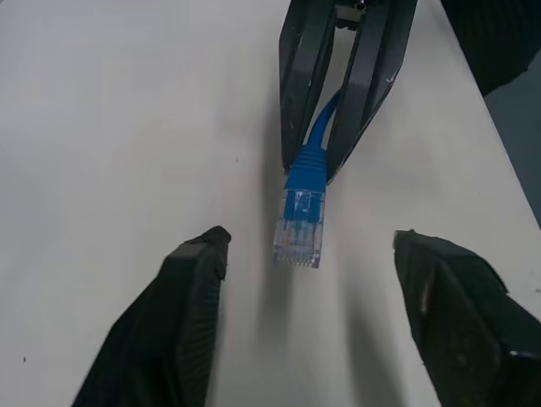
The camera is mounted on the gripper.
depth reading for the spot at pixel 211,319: 3.2 inches.
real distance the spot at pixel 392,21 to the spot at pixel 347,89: 1.1 inches.
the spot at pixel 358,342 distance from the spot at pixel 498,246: 3.0 inches.
